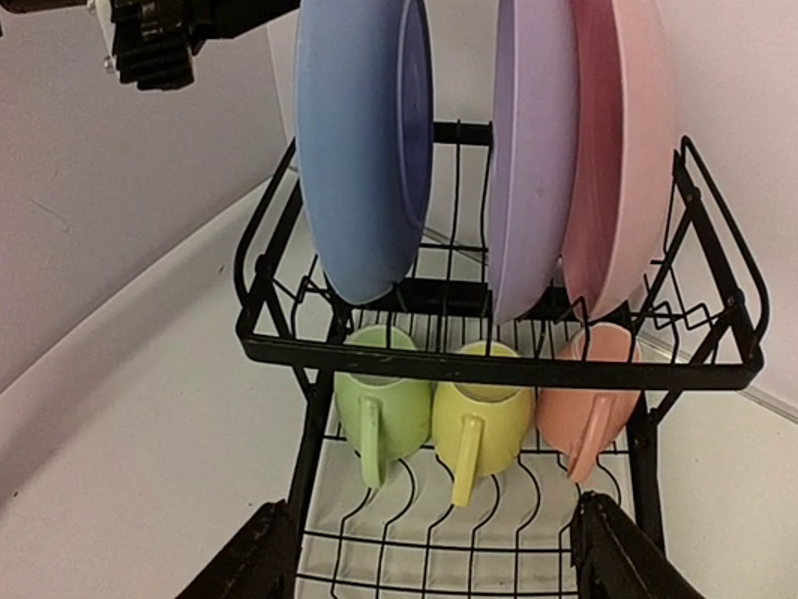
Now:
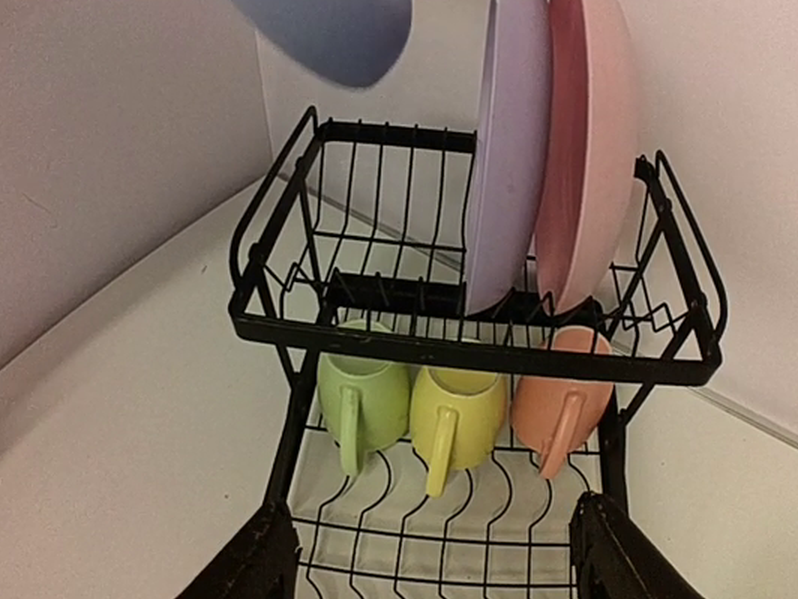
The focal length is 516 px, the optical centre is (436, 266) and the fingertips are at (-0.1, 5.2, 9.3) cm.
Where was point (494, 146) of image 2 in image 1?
[520, 145]
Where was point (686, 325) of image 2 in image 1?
[722, 322]
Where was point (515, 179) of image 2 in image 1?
[545, 181]
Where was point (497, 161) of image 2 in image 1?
[524, 162]
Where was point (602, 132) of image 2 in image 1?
[638, 125]
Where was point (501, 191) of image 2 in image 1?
[530, 195]
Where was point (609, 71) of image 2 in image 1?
[643, 57]
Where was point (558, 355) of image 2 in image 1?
[591, 365]
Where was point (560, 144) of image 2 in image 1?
[588, 139]
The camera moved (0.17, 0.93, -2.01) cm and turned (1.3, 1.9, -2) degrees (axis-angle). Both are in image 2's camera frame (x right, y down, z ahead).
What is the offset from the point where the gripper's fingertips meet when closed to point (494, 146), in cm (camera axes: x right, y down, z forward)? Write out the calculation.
Match in image 1: (520, 145)
Lens distortion: small
Without the rotation = (520, 145) rotated by (-1.3, -1.9, 2) degrees = (506, 161)
Parallax in y = 161 - 146 = 15 px
Pixels from centre = 161 - 266 = -105 px
Depth = (focal length * move down - pixels from centre * move ahead) / parallax = (516 * 0.93 - (-105) * (-2.01)) / 15 = (479.88 - 211.05) / 15 = 268.83 / 15 = 17.9 cm
Right of the camera = (x - centre x) * depth / focal length = (494 - 436) * 17.9 / 516 = 2.0 cm
Down from the camera = (y - centre y) * depth / focal length = (146 - 266) * 17.9 / 516 = -4.2 cm
From the fingertips = (right, down, depth) - fingertips = (2.0, -4.2, 17.9) - (-0.1, 5.2, 9.3) = (2.1, -9.4, 8.6) cm
If I closed now, would that point be between the fingertips? no
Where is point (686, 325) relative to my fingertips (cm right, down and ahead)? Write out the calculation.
Match in image 1: (722, 322)
Lens distortion: too large to triangulate
Depth ~ 29.9 cm
Right of the camera ~ 15.8 cm
Down from the camera ~ 3.7 cm
From the fingertips = (right, down, depth) - fingertips = (15.8, 3.7, 29.9) - (-0.1, 5.2, 9.3) = (15.9, -1.5, 20.6) cm
If I closed now, would that point be between the fingertips? no
